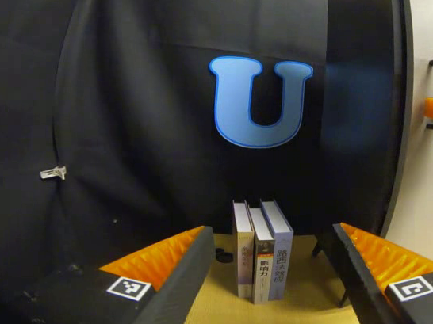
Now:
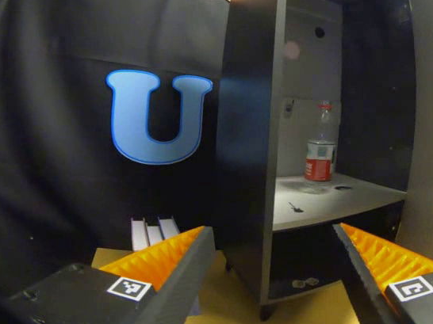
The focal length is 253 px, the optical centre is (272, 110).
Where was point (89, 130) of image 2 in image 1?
[191, 114]
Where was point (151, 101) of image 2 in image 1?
[253, 86]
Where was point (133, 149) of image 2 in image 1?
[235, 133]
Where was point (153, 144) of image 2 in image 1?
[255, 128]
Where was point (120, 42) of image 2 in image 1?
[221, 30]
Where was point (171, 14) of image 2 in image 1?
[268, 3]
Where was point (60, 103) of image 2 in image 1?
[161, 89]
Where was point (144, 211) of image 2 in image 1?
[246, 193]
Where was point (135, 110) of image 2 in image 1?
[237, 95]
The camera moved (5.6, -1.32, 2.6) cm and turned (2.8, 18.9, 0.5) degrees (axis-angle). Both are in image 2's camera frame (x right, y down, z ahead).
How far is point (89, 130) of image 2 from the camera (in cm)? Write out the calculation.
In image 1: (191, 114)
Lens distortion: too large to triangulate
Depth ≈ 57.4 cm
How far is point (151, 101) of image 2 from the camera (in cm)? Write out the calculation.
In image 1: (253, 86)
Lens distortion: too large to triangulate
Depth ≈ 67.2 cm
